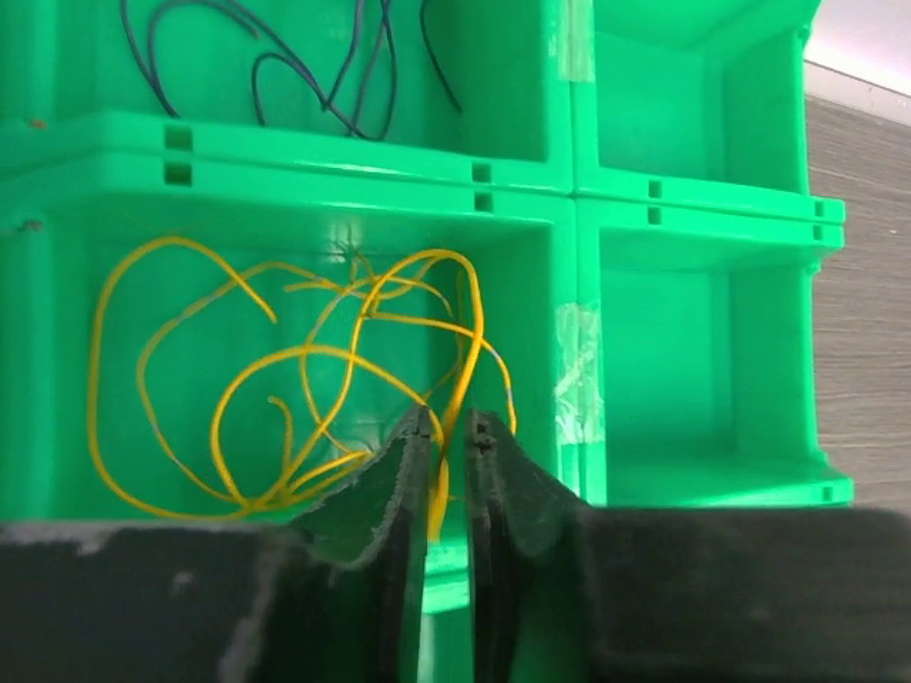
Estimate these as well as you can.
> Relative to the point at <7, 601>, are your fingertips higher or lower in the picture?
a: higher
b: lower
a
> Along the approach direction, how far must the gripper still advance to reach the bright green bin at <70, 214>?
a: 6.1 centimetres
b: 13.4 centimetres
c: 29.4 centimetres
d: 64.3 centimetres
a
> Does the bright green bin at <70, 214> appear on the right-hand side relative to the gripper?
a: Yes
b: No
b
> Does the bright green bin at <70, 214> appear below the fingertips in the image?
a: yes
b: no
b
